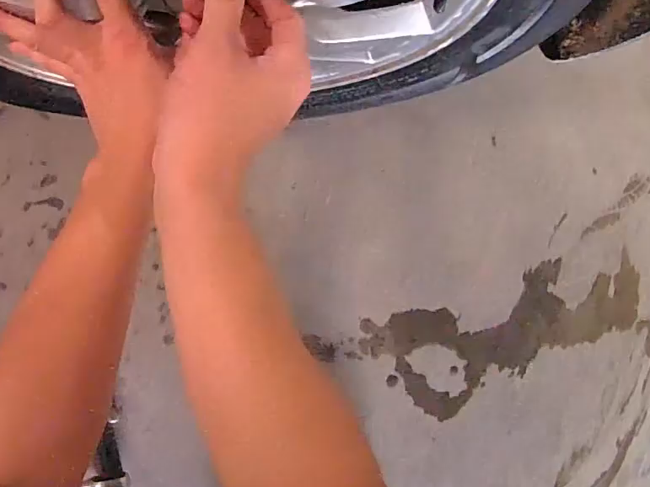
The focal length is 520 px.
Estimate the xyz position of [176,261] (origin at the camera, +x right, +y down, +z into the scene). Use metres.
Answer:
(-0.081, 0.011, 0.280)

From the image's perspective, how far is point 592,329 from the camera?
107.8cm

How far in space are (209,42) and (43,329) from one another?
0.203 meters

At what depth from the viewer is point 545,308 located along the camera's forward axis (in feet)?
3.297

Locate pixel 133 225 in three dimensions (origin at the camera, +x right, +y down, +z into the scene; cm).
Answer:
(-12.4, -1.1, 32.5)

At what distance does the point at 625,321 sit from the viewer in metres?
1.150

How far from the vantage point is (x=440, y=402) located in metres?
0.867

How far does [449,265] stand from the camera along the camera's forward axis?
34.77 inches

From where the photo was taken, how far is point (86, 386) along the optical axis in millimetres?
288

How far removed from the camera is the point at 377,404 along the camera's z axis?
0.804 m

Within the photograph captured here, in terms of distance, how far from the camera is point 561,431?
39.57 inches

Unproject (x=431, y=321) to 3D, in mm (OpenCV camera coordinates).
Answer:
(182, 132, 858)

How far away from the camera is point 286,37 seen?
29.4 cm
